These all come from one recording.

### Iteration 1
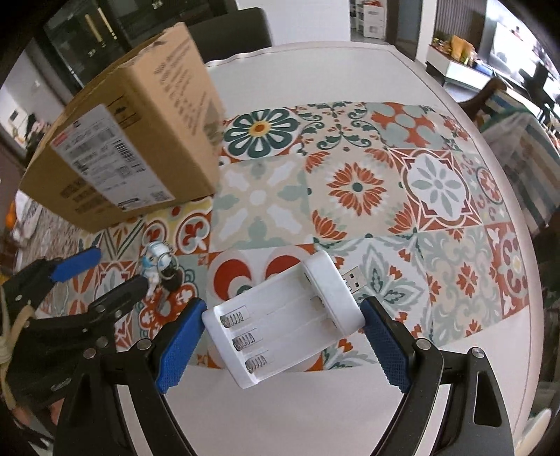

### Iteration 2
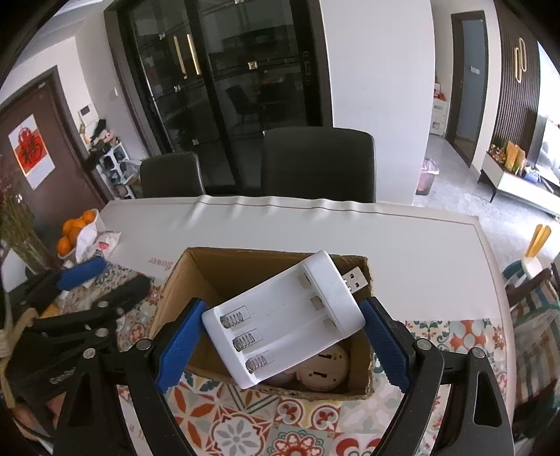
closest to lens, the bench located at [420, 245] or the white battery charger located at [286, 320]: the white battery charger
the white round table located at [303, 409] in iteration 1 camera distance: 12.8 cm
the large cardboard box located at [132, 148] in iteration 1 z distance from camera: 12.2 cm
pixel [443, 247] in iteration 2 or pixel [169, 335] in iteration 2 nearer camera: pixel [169, 335] in iteration 2
